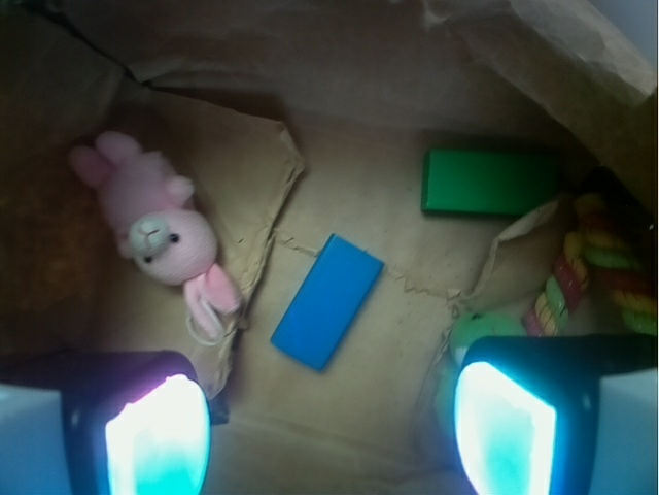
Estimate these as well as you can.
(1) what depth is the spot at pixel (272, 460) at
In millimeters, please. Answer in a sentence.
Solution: In this image, the depth of the spot at pixel (272, 460) is roughly 174mm.
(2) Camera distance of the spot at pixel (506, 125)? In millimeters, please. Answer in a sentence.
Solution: In camera coordinates, the spot at pixel (506, 125) has a depth of 159mm.
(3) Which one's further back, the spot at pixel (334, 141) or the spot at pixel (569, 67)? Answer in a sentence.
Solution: Of the spot at pixel (334, 141) and the spot at pixel (569, 67), the camera is farther from the spot at pixel (334, 141).
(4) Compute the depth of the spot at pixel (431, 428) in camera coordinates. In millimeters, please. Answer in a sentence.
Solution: As far as I can tell, the spot at pixel (431, 428) is 174mm from the camera.
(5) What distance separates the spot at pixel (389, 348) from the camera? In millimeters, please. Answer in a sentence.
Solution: The spot at pixel (389, 348) lies at roughly 179mm from the camera.
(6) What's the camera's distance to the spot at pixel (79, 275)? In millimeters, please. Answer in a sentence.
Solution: Measured from the camera, the spot at pixel (79, 275) is 180mm away.
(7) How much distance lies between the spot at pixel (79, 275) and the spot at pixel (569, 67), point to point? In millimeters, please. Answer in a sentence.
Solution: The 3D distance between the spot at pixel (79, 275) and the spot at pixel (569, 67) comes to 234mm.
